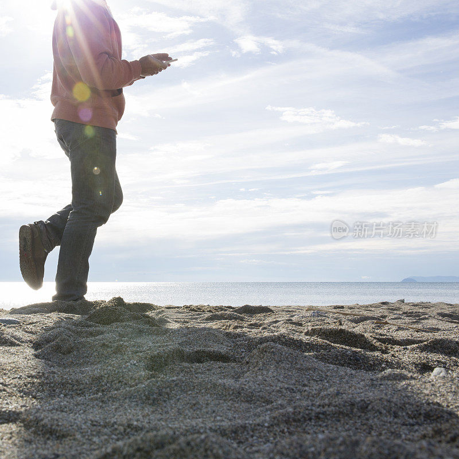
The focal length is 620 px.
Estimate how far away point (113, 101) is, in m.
2.849
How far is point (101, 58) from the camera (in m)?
2.642
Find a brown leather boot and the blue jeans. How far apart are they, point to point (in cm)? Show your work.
Brown leather boot: pixel (31, 255), depth ≈ 282.4 cm
Blue jeans: pixel (83, 205), depth ≈ 277.5 cm
Difference in the image plane ≈ 33.5 cm
Depth difference = 282.4 - 277.5 = 4.9 cm
Straight-line distance = √(difference in the image plane² + depth difference²) = √(33.5² + 4.9²) = 33.9 cm
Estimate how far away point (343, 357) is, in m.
1.956
